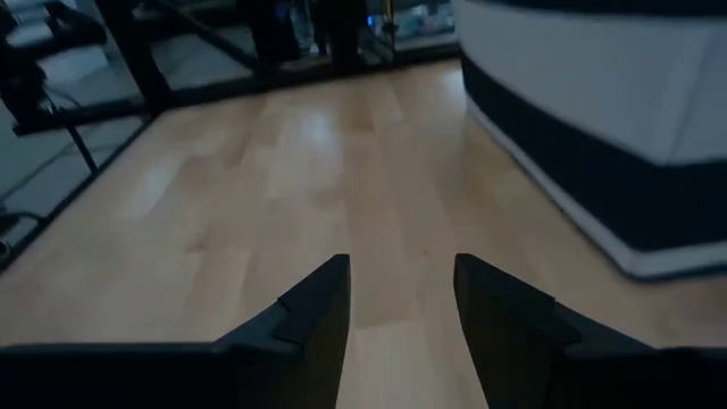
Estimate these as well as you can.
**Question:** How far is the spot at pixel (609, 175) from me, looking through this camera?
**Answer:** roughly 22.4 cm

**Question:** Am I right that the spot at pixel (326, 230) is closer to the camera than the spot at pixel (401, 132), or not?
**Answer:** yes

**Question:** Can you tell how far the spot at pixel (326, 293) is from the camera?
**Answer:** roughly 7.7 cm

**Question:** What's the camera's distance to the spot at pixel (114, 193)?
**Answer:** roughly 45.3 cm

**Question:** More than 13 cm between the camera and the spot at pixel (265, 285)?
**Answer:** yes

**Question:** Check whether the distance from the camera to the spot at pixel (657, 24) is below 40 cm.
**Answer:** yes

